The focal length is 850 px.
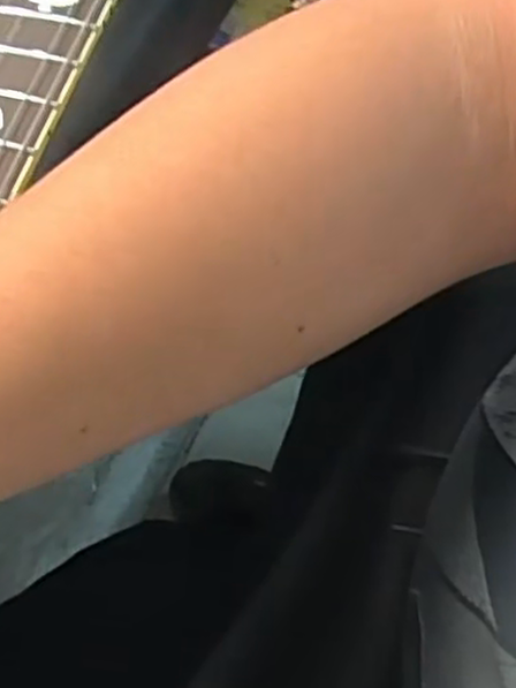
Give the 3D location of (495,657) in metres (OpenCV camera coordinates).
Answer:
(0.082, 0.108, 0.305)

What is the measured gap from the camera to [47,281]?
0.725 feet

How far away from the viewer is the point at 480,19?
24.5 centimetres

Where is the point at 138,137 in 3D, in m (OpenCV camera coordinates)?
(-0.034, -0.060, 0.239)

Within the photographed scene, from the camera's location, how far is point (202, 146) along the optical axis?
0.764ft

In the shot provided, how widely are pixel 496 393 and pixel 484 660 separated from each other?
12.2 cm

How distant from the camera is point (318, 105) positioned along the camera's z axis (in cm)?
23.9

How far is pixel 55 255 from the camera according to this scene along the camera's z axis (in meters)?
0.224

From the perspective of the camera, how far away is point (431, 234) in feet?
0.871

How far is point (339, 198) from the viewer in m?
0.240

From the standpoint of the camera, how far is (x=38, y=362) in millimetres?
217

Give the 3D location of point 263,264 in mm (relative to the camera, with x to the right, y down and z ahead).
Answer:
(1, -23, 239)

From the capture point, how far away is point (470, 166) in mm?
256
